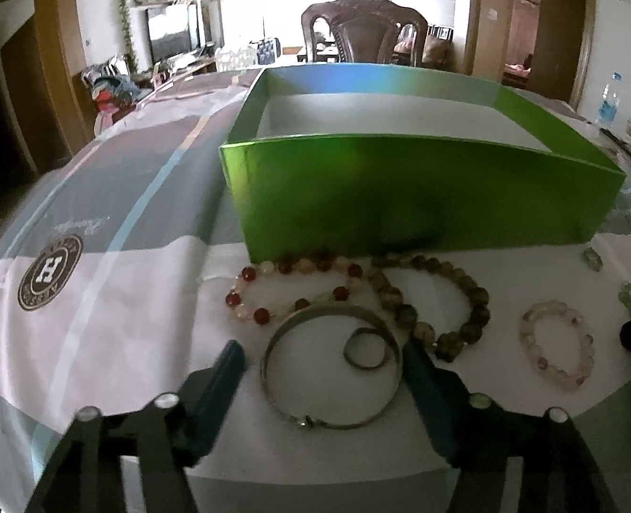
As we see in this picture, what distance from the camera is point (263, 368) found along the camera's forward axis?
0.383ft

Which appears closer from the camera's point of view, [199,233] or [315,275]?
[315,275]

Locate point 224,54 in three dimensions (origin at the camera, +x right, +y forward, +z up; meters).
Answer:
(-1.417, 3.590, 3.157)

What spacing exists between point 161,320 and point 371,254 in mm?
119

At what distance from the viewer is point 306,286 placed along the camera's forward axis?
0.148 metres

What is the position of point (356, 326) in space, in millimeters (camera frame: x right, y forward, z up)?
(19, 131, -32)

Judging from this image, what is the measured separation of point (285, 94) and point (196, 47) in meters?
5.254

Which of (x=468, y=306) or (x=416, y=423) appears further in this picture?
(x=468, y=306)

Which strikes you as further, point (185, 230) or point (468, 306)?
point (185, 230)

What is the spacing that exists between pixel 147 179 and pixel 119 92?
2.820m

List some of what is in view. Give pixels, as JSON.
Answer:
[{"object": "silver bangle", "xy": [331, 365]}]

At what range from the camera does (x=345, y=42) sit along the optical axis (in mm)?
820

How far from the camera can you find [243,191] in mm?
123

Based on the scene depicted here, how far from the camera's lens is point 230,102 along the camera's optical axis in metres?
0.390

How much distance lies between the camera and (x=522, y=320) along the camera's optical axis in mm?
126

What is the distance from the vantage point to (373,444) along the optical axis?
93 millimetres

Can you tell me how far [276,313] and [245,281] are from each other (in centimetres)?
2.6

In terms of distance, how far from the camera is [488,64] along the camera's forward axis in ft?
5.101
